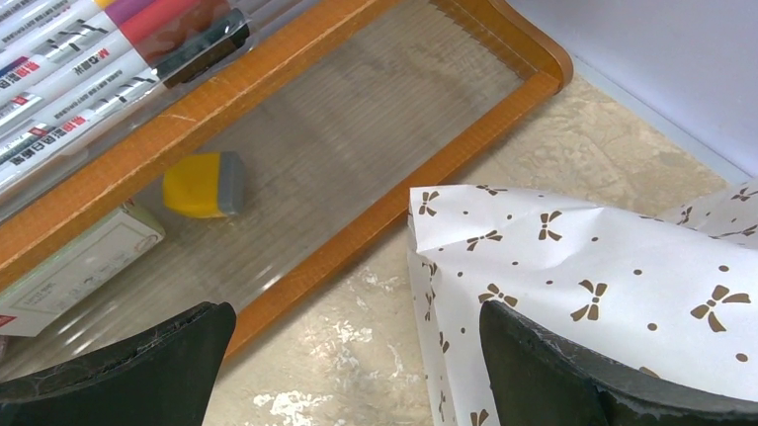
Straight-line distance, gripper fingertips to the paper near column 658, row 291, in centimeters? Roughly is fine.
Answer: That's about 11 centimeters.
